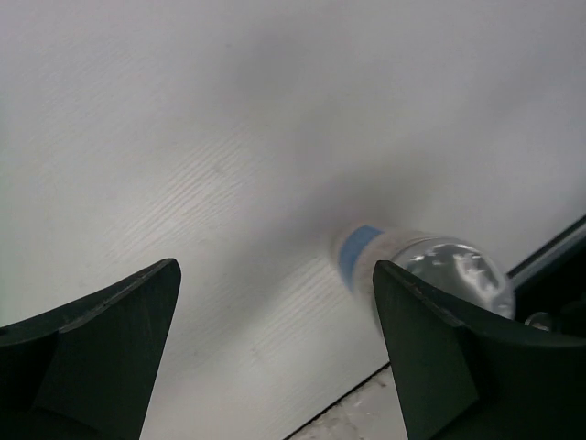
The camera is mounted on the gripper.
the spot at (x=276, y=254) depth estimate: 11.5 inches
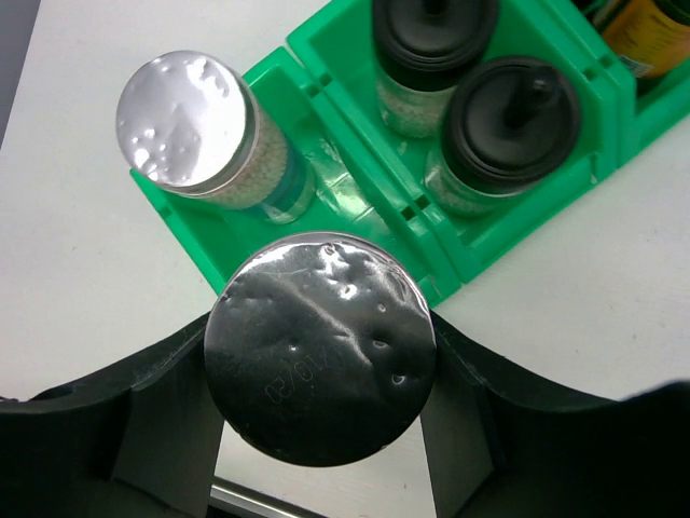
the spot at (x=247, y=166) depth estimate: 7.1 inches
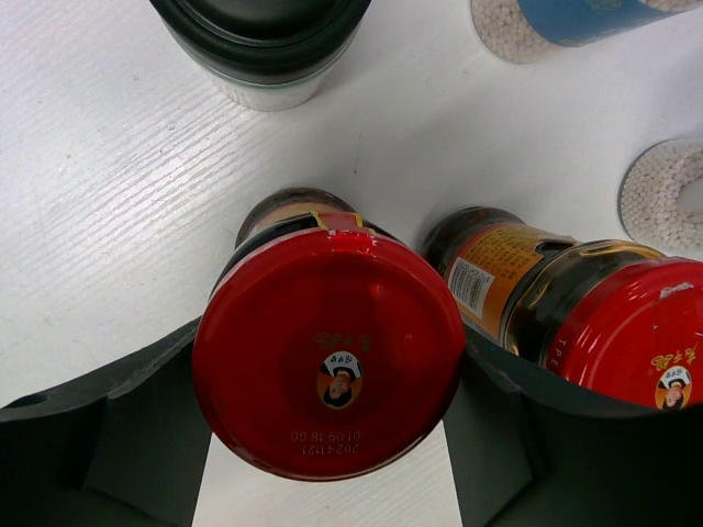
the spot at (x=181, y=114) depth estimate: 7.9 inches
